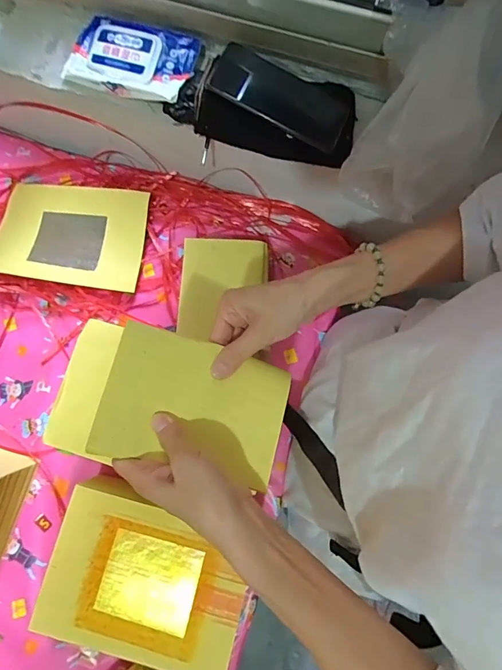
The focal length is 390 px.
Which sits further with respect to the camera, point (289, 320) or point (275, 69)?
point (275, 69)

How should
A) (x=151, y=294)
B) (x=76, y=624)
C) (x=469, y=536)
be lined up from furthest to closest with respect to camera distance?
(x=151, y=294) → (x=76, y=624) → (x=469, y=536)

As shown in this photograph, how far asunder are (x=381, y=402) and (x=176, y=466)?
0.550 ft

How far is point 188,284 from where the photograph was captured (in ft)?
1.872

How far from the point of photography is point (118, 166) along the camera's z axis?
0.644 metres

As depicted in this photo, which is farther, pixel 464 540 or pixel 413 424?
pixel 413 424

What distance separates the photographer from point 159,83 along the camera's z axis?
49.4cm

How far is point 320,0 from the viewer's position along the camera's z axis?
0.424 metres

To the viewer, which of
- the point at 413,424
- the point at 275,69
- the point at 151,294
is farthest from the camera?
the point at 151,294

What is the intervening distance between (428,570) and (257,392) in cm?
18.5

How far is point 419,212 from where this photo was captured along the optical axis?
0.431 m

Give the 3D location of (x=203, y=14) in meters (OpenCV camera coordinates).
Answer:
(-0.057, -0.384, 0.474)

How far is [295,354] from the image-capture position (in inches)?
23.25

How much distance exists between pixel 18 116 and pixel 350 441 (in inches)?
27.44

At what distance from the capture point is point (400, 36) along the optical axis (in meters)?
0.378

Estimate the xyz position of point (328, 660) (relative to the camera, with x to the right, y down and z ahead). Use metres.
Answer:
(0.056, 0.234, 0.285)

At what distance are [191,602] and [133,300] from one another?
1.341 feet

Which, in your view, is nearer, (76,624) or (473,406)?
(473,406)

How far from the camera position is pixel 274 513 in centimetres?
55.4

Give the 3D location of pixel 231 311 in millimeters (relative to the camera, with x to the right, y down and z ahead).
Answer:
(-18, -21, 364)

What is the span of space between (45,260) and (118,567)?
17.13 inches

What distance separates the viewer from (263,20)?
45.9cm

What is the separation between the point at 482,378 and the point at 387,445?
108mm
